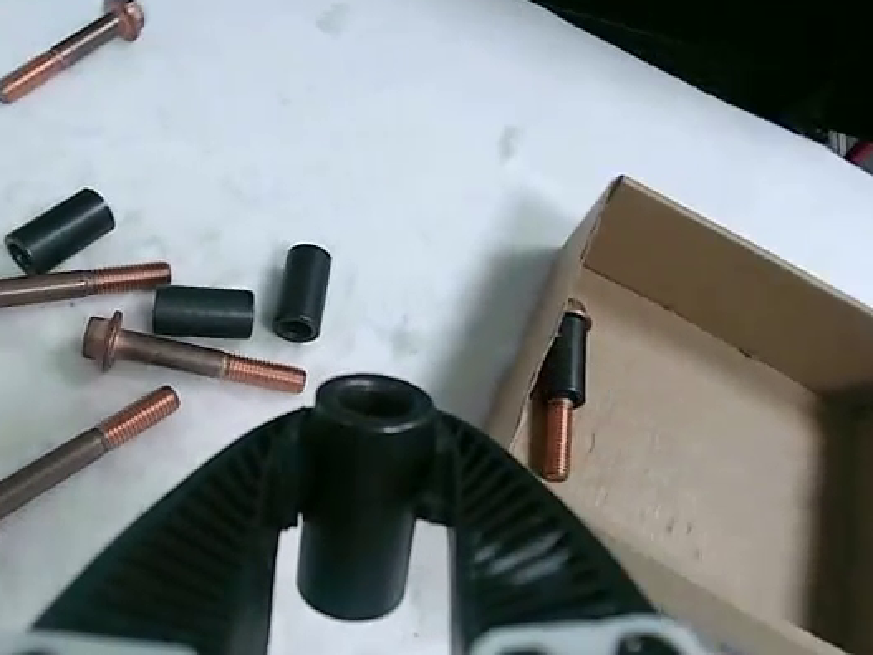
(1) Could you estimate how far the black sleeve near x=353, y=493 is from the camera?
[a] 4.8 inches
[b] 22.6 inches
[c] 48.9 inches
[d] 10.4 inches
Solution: [a]
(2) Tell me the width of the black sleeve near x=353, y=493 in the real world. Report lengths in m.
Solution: 0.018 metres
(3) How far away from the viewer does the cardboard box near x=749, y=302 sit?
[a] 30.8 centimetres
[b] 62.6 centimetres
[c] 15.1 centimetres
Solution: [a]
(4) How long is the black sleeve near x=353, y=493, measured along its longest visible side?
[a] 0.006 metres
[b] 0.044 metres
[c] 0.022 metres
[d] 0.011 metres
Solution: [b]
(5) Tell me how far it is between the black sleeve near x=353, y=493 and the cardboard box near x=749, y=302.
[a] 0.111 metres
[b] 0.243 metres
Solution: [b]
